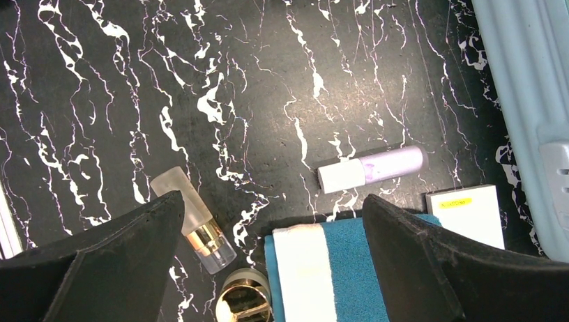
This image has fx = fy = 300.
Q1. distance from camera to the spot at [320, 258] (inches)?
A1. 12

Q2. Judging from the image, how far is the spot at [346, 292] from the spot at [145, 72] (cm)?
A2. 33

